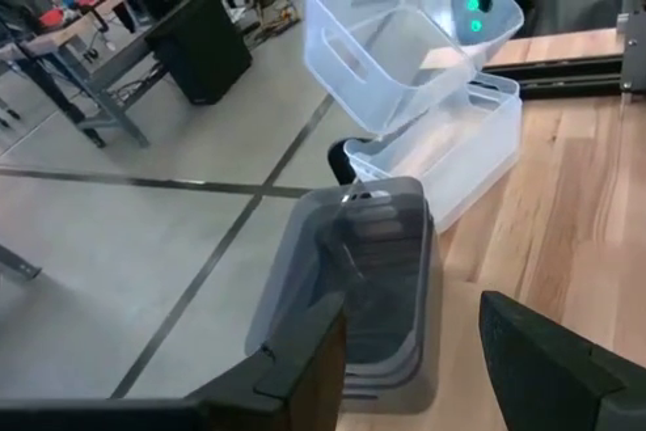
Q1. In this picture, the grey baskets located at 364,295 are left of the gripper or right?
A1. left

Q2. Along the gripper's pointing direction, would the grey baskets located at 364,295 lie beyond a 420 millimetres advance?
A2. no

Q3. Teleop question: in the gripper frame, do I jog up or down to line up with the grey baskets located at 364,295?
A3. down

